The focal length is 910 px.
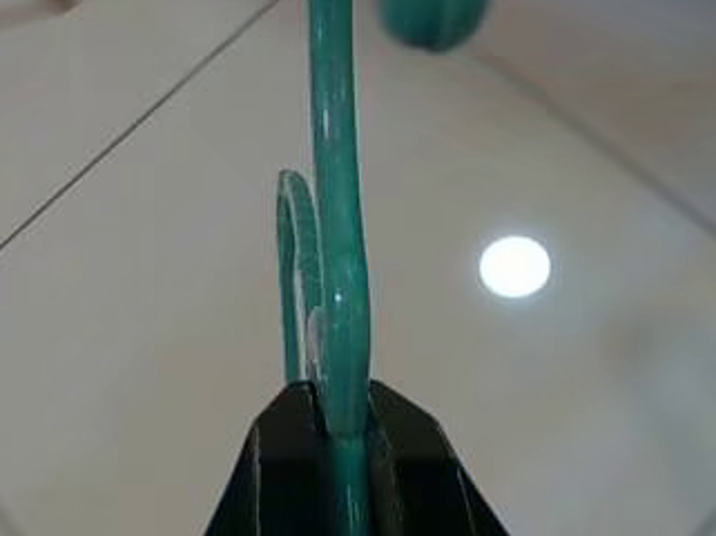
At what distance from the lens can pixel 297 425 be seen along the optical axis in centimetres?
8.9

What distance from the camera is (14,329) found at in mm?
782

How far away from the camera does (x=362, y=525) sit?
0.078 m

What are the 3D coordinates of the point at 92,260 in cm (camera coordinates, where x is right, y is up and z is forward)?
(-24.0, 0.6, 79.5)

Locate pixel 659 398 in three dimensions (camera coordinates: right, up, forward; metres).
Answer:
(0.227, -0.101, 0.714)

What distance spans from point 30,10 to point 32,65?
0.065m

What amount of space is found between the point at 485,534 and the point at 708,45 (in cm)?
85.9

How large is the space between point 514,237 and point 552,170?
0.237ft

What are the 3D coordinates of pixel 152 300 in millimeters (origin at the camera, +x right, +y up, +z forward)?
(-180, -30, 777)

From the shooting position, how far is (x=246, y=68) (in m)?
0.830

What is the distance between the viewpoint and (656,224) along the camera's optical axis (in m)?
0.793

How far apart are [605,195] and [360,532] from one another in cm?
75.9

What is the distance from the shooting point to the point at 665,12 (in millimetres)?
858

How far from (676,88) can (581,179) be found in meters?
0.126

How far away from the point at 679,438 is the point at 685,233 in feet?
0.600

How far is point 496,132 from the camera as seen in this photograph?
32.16 inches

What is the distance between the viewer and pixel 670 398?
28.08 inches

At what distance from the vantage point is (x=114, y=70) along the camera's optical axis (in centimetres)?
84.3
